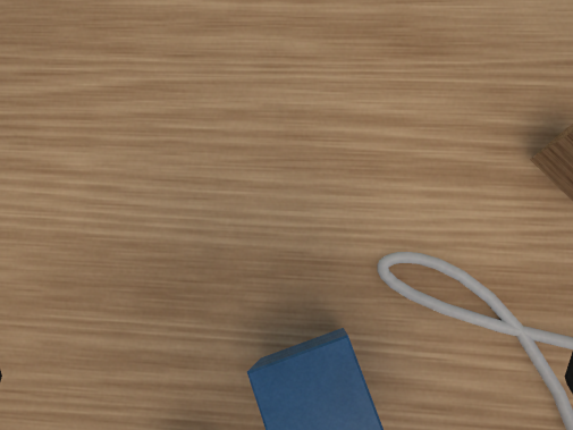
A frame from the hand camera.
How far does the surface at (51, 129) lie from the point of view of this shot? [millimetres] 271mm
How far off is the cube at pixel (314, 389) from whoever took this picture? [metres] 0.190m
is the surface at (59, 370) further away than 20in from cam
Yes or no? no
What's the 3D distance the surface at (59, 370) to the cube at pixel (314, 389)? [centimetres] 14.6cm
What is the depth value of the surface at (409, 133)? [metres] 0.254m
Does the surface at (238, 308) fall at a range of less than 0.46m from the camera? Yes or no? yes
